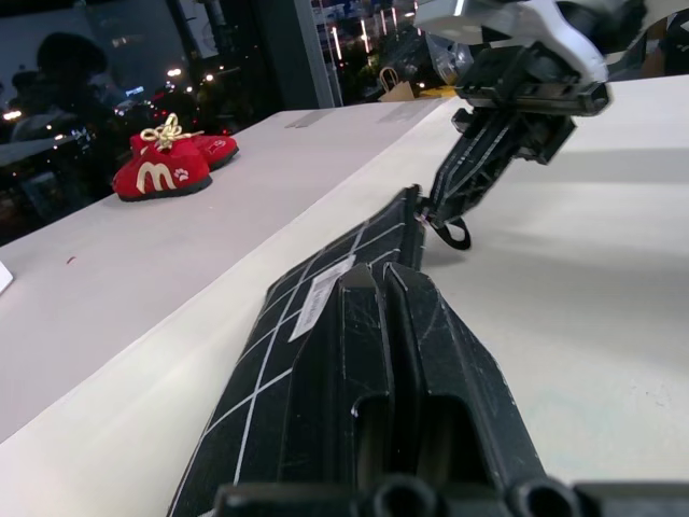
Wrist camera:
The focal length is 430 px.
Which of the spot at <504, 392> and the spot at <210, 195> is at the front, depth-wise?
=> spot at <504, 392>
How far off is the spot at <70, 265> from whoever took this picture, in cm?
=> 44
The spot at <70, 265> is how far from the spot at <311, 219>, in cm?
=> 26
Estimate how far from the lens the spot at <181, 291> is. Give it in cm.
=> 33
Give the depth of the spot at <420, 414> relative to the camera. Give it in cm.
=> 6
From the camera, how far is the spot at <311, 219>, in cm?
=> 40
